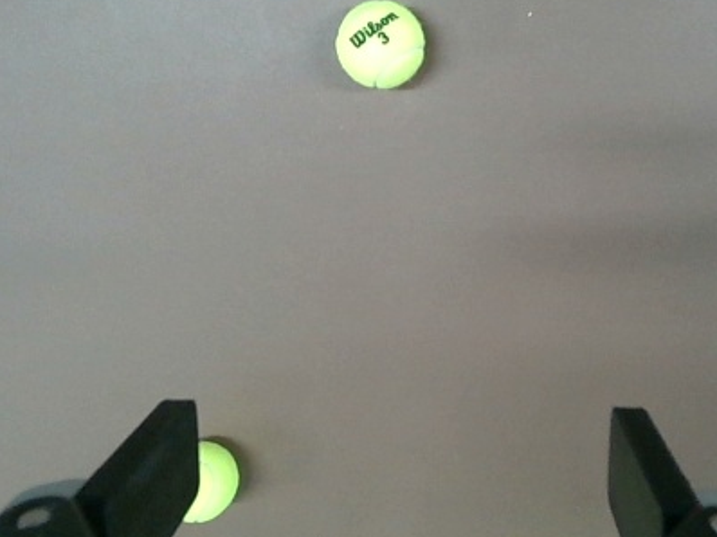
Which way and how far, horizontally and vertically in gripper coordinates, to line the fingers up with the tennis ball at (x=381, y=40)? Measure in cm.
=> Left: 4.1 centimeters; up: 13.6 centimeters.
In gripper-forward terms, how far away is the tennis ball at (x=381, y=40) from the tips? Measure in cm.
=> 36.8 centimeters.
